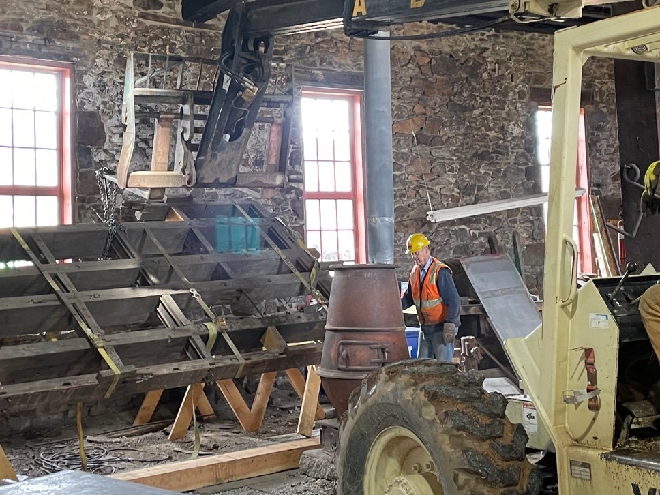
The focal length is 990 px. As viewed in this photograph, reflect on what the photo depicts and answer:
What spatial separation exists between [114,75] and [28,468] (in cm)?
438

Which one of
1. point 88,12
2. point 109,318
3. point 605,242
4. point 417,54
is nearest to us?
point 605,242

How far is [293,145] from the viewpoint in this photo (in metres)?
11.3

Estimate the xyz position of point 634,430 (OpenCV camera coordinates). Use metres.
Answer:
(1.12, 0.67, 3.76)

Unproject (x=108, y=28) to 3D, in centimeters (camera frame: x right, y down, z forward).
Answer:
(-230, -226, 995)

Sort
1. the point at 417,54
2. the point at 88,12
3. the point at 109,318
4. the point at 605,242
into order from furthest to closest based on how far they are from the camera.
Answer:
the point at 417,54, the point at 88,12, the point at 109,318, the point at 605,242

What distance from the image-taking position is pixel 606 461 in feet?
11.2

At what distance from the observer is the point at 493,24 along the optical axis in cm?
625

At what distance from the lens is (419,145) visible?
40.1 ft

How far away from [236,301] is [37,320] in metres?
1.90

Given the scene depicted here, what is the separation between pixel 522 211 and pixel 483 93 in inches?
64.7

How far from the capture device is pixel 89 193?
9699mm

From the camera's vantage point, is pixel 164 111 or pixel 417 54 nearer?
pixel 164 111

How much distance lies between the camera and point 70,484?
3847mm

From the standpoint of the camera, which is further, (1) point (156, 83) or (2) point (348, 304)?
(1) point (156, 83)

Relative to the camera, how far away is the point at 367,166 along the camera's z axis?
7.55 m

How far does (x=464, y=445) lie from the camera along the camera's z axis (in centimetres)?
371

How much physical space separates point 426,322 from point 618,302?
4717 mm

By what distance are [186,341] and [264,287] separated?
1207mm

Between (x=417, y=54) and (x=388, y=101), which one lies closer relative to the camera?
(x=388, y=101)

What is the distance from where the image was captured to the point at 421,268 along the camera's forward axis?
28.0 ft

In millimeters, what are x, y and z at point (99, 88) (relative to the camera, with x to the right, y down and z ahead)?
(-2348, -1612, 9825)

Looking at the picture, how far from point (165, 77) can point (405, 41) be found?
341cm
